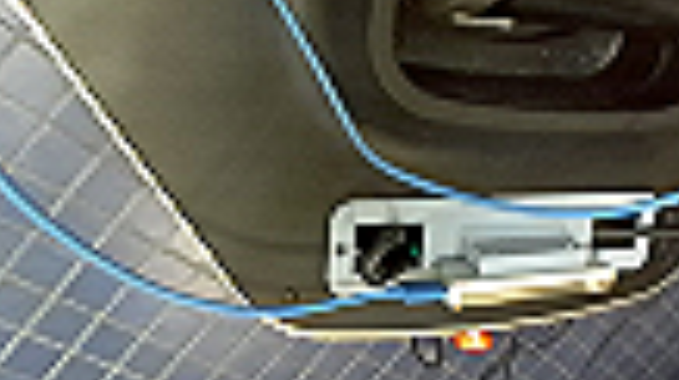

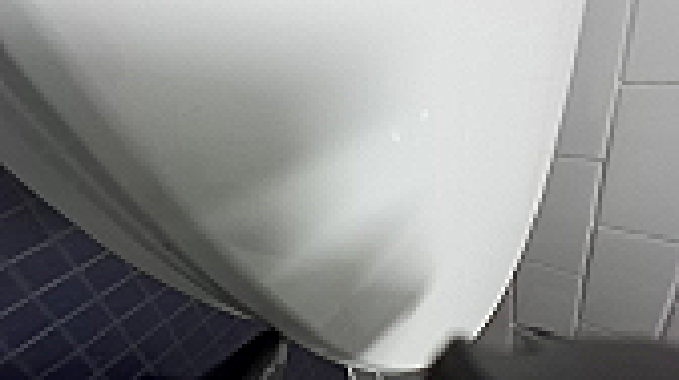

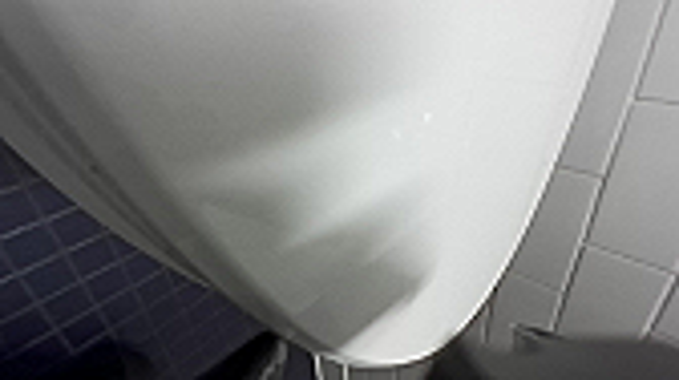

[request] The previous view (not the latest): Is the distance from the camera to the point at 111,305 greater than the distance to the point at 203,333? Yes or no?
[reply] no
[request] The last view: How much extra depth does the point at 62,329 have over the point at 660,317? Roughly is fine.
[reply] approximately 125 mm
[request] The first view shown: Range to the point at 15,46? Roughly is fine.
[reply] approximately 503 mm
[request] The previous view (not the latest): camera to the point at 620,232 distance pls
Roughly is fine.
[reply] approximately 391 mm
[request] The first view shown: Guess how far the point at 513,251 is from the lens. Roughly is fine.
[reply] approximately 286 mm
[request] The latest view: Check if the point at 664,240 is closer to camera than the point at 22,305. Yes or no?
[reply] yes
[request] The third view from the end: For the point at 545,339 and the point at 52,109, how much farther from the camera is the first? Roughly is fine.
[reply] approximately 301 mm
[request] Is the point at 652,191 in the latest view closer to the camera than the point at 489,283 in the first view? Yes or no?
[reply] no
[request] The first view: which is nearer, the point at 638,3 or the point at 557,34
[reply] the point at 638,3
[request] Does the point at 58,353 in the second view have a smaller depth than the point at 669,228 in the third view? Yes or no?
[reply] no
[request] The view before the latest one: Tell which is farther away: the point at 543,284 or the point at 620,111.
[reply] the point at 543,284
